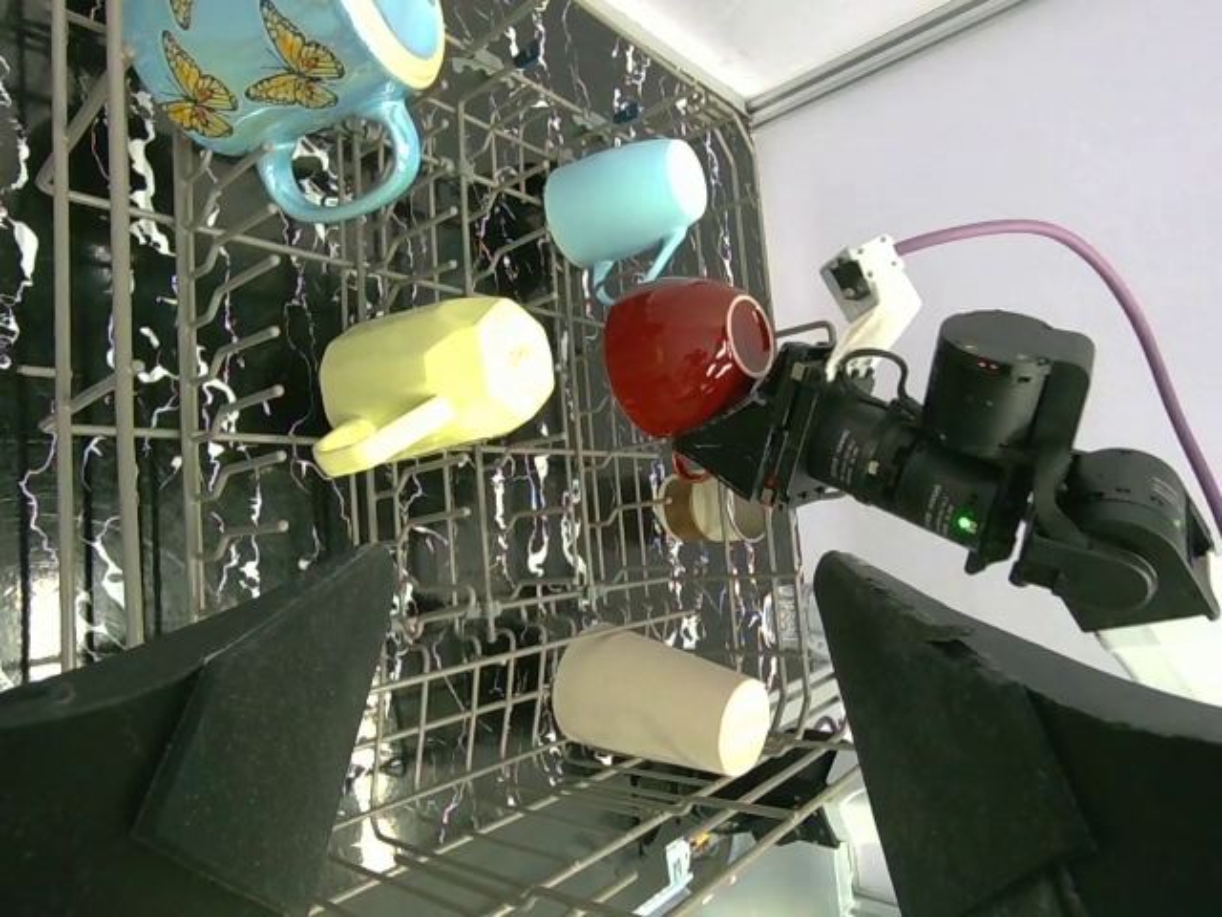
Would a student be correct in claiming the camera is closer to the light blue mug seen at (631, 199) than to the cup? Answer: no
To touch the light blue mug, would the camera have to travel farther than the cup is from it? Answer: yes
